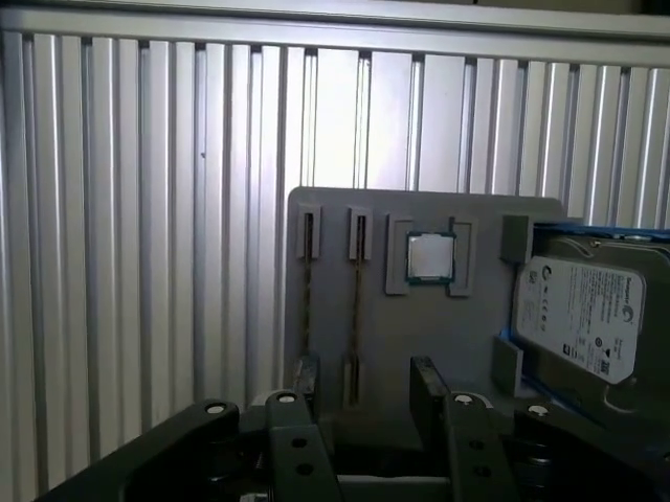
Measured point to point, the surface at x=626, y=83 and the surface at x=599, y=180 are 76 mm apart.
Measured point to point, the surface at x=304, y=240 and the surface at x=412, y=447 are 182 mm apart.
Measured point to point, the surface at x=366, y=435 and the surface at x=138, y=300 are 201 mm apart.
Along the camera's viewing axis, the surface at x=304, y=240 is 280 mm out.
Along the camera's viewing axis, the surface at x=138, y=300 is 309 mm out.
Measured from the camera, the surface at x=599, y=180 is 315 mm away.
The camera is separated from the surface at x=412, y=447 by 317 mm.
